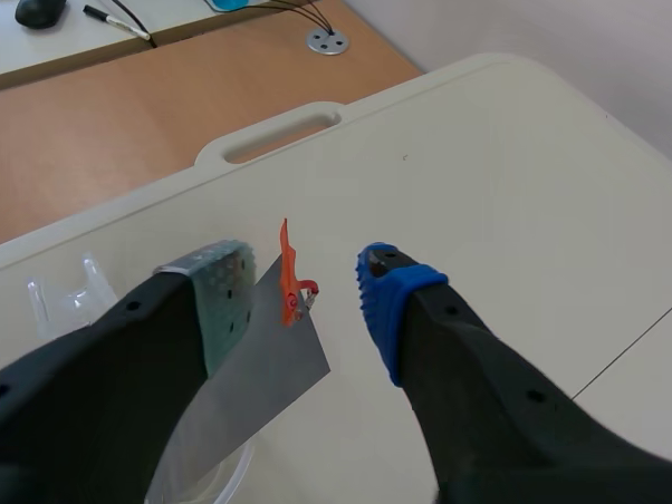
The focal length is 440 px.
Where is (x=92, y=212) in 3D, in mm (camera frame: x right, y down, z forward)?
(-161, -26, 289)

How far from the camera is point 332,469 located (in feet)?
0.729

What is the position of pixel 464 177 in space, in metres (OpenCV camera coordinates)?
(0.098, -0.057, 0.330)

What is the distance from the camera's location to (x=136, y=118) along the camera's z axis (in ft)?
2.073

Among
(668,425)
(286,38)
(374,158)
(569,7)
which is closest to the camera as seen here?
(668,425)

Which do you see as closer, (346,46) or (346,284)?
(346,284)

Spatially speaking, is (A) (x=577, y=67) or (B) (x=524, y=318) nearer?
(B) (x=524, y=318)

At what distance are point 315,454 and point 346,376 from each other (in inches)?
1.73

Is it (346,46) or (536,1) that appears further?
(346,46)

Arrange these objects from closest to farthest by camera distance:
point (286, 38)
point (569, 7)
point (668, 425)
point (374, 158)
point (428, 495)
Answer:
point (428, 495) < point (668, 425) < point (374, 158) < point (569, 7) < point (286, 38)

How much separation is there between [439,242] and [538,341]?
0.089m

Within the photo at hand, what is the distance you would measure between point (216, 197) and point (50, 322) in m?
0.123

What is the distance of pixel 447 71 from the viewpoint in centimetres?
39.3

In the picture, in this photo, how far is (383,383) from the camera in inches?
9.72

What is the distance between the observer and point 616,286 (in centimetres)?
28.8

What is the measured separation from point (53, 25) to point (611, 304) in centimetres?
87.4

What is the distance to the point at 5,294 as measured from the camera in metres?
0.256

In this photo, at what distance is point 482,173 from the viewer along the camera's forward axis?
1.092ft

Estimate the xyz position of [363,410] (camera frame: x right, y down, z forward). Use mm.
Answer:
(15, 87, 238)

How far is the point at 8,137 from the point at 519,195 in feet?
2.153

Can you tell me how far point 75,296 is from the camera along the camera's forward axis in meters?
0.259

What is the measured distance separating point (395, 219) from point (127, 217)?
180 mm

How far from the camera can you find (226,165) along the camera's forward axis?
1.039ft
